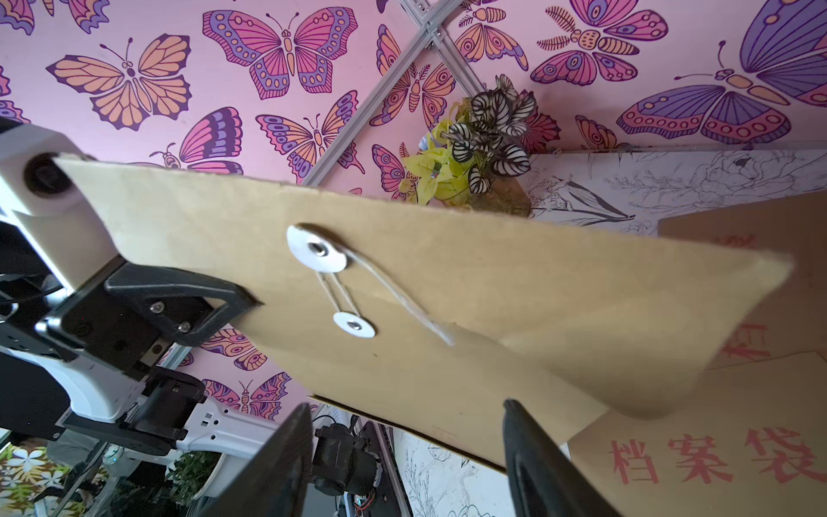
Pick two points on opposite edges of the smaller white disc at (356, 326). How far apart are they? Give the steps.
True size ≈ 2.4 cm
Endpoints: (333, 316), (375, 334)
Size in pixels = √((375 − 333)² + (334 − 316)²) = 46 px
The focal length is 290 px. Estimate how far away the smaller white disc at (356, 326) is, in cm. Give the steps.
Depth = focal length × true size ÷ size in pixels = 290 × 2.4 ÷ 46 = 15.1 cm
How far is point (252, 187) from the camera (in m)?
0.102
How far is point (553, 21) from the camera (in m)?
0.492
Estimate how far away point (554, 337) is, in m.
0.091
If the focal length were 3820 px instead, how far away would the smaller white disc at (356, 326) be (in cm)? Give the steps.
Depth = focal length × true size ÷ size in pixels = 3820 × 2.4 ÷ 46 = 199.3 cm
